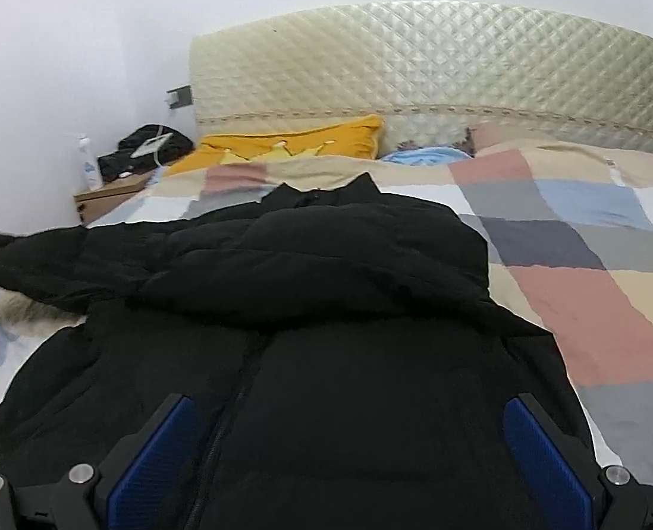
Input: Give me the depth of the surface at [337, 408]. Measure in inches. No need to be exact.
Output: About 10in
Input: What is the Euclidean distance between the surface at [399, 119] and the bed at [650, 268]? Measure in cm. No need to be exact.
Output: About 83cm
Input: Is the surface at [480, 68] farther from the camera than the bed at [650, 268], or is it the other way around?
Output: The surface at [480, 68]
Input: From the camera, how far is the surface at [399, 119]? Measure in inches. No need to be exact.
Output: About 42in
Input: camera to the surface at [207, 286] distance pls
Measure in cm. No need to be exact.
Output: About 37cm
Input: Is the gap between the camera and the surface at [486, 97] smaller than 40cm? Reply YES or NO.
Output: NO
